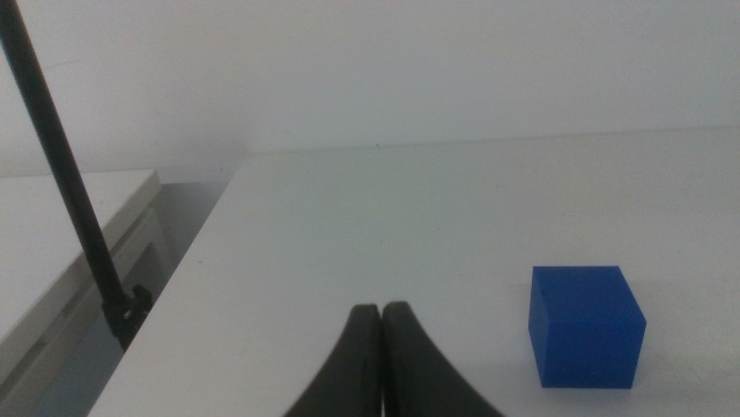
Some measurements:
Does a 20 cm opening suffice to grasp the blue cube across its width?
Yes.

